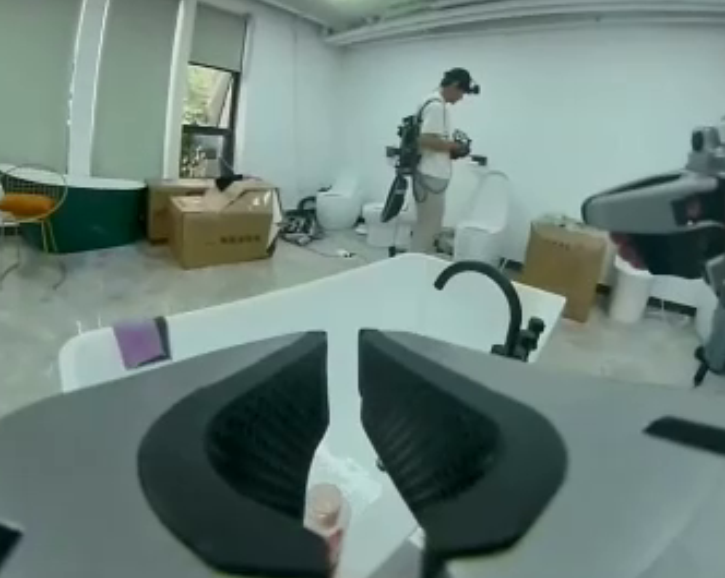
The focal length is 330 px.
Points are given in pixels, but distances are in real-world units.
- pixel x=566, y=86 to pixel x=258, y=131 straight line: 3.34 m
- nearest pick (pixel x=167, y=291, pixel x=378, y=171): Pixel x=167, y=291
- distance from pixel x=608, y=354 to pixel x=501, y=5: 2.92 m
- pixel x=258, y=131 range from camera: 3.43 m
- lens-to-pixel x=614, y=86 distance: 2.09 m
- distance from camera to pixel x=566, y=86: 2.34 m
